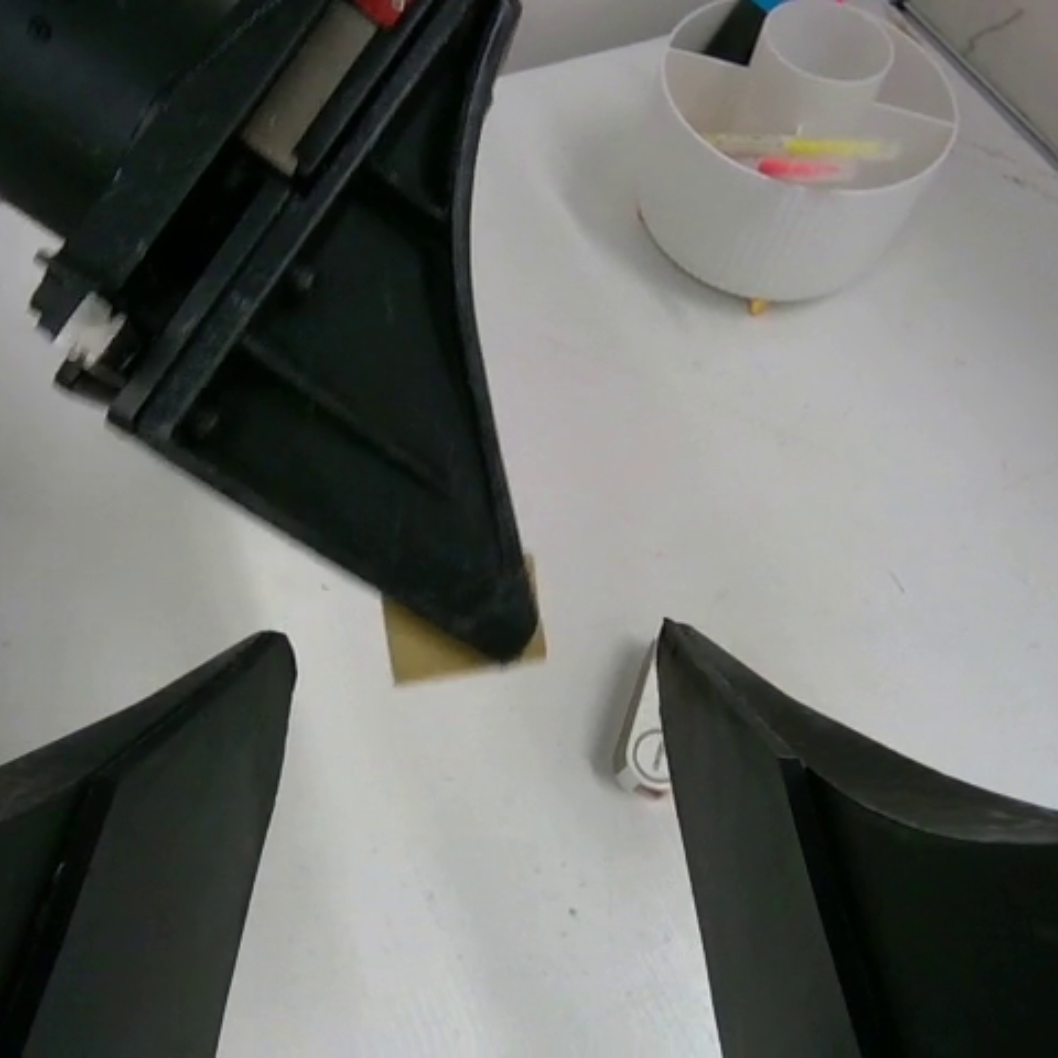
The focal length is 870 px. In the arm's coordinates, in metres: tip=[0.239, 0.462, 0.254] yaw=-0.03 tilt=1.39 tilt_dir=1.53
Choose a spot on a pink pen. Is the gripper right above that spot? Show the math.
Pink pen: pixel (801, 170)
Where the gripper would land: (450, 866)
Offset right in the image ≈ 0.150 m
Offset up in the image ≈ 0.280 m
Image right, in the arm's axes = (cos(yaw), sin(yaw)) = (cos(-0.03), sin(-0.03)) = (1.000, -0.030)
Image up, in the arm's axes = (-sin(yaw), cos(yaw)) = (0.030, 1.000)
Move = offset right × image right + offset up × image up = 0.150 × (1.000, -0.030) + 0.280 × (0.030, 1.000) = (0.158, 0.276) m
Goal = tip + move = (0.239, 0.462) + (0.158, 0.276) = (0.397, 0.738) m
Length of the move = √(0.158² + 0.276²) = 0.318 m
Lined up (within 0.02 m)? 0.318 ≥ 0.02, so no
